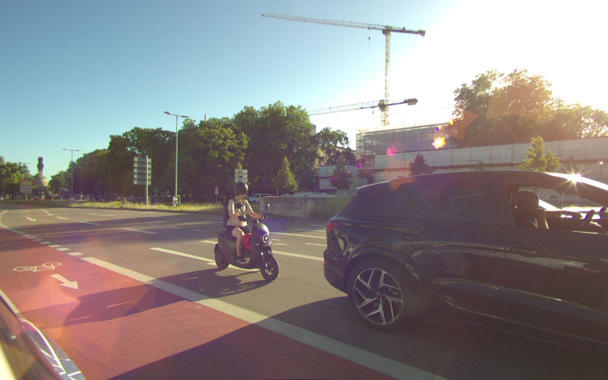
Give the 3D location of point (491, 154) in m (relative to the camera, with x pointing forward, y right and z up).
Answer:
(43.48, 26.41, 4.60)

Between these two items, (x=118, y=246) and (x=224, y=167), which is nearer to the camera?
(x=118, y=246)

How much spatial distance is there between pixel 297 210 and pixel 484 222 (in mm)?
14211

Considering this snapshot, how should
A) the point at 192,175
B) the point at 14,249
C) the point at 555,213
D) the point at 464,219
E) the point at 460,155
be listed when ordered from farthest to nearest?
the point at 192,175
the point at 460,155
the point at 14,249
the point at 555,213
the point at 464,219

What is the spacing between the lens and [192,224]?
51.3 ft

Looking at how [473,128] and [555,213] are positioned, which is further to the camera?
[473,128]

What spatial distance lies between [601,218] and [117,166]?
90.2 metres

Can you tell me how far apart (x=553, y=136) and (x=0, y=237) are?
193ft

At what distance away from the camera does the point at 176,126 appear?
28.9 m

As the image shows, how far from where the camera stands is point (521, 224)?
266 centimetres

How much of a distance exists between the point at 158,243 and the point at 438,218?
8879mm

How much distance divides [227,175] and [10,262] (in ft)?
185

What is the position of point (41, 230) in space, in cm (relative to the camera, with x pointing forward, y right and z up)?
(1386, -1133, -177)

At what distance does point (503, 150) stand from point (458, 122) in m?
18.5

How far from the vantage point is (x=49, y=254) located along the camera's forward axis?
8.11m

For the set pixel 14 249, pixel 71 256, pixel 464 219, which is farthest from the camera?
pixel 14 249

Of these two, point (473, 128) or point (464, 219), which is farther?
point (473, 128)

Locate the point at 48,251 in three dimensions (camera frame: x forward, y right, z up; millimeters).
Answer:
(8493, -6733, -1642)

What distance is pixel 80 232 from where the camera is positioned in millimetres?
12886

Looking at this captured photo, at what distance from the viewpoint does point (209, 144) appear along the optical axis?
62703 millimetres

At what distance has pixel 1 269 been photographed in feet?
21.4

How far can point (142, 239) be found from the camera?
10.7 m

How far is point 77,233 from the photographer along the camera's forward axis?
1244 centimetres
